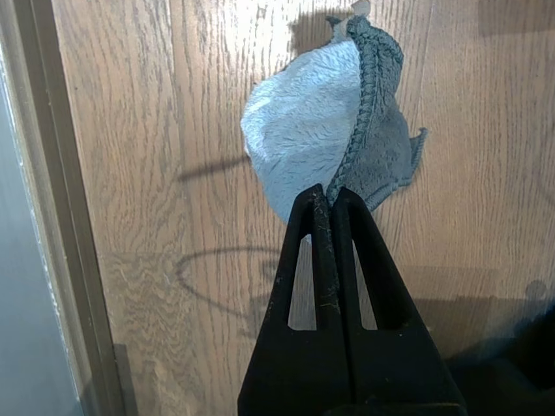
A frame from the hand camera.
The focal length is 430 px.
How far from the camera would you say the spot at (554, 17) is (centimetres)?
41.3 centimetres
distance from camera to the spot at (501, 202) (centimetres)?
49.3 centimetres
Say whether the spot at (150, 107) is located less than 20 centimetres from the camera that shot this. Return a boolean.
False
